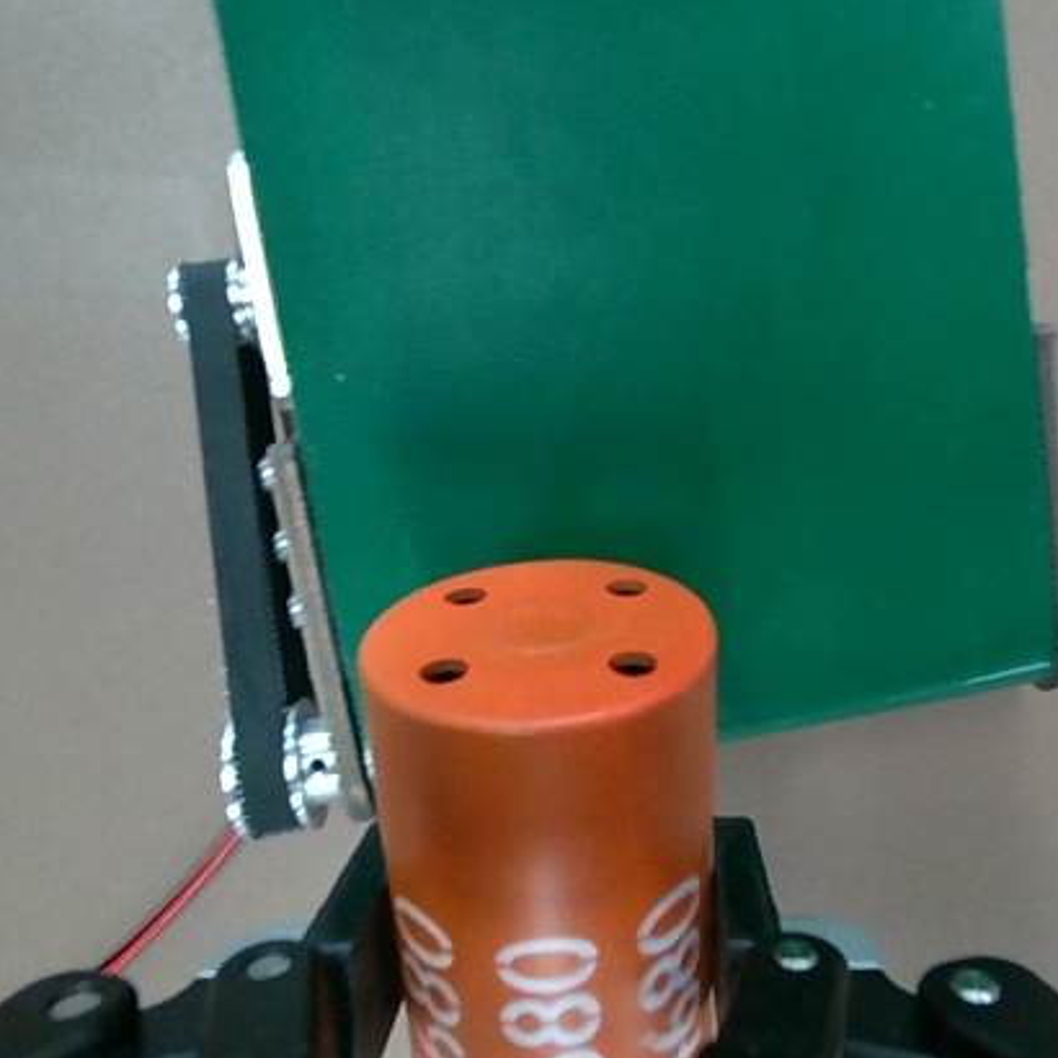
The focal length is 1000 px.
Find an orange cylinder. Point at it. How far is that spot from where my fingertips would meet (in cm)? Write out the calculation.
Where the fingertips would meet: pixel (562, 874), depth ≈ 16.4 cm
Orange cylinder: pixel (540, 692), depth ≈ 11.4 cm
Forward = object depth - fingertip depth = 11.4 - 16.4 = -5.0 cm
Right of the fingertips ≈ 0.1 cm
Down from the fingertips ≈ -4.0 cm
Distance = √(forward² + right² + down²) = √((-5.0)² + 0.1² + (-4.0)²) = 6.4 cm
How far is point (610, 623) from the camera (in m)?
0.13
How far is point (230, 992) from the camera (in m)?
0.11
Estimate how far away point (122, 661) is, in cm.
26.2
